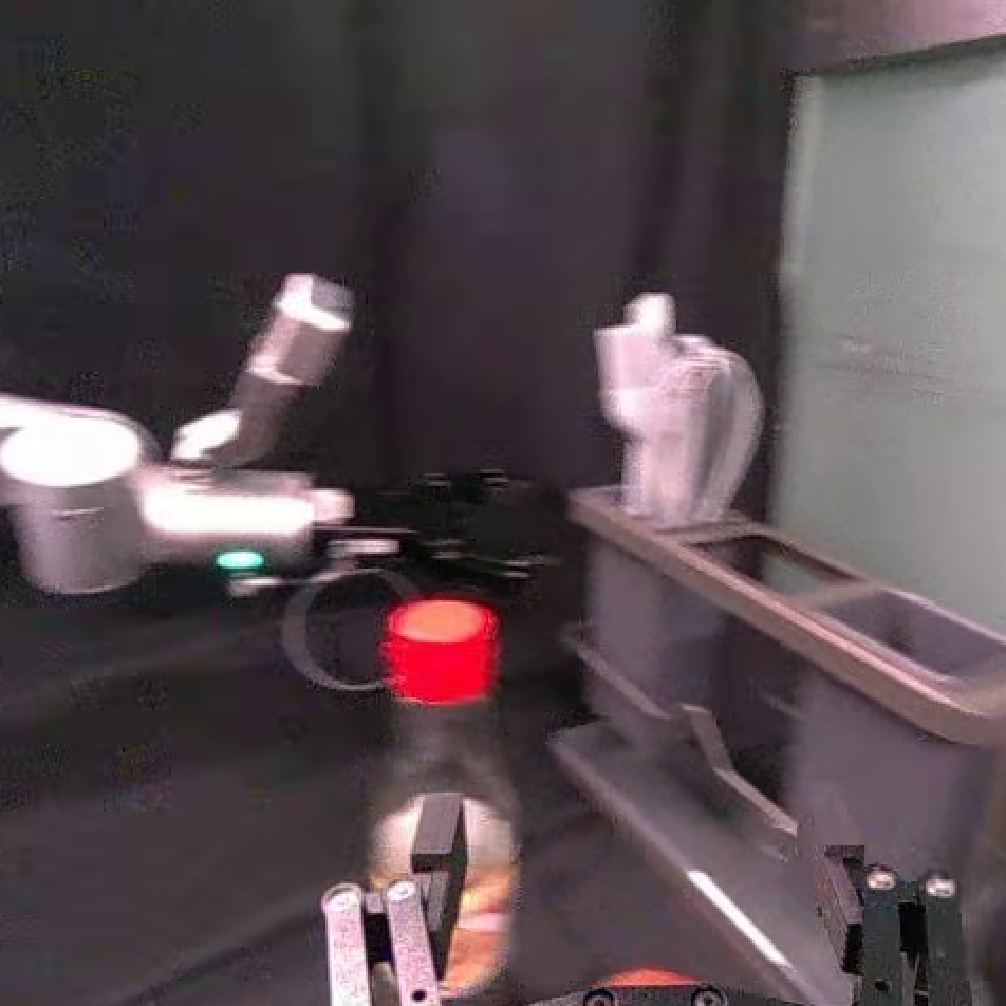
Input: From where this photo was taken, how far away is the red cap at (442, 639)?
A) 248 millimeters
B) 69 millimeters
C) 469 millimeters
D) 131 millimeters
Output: A)
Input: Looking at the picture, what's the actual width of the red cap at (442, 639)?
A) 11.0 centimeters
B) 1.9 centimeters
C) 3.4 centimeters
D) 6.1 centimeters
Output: C)
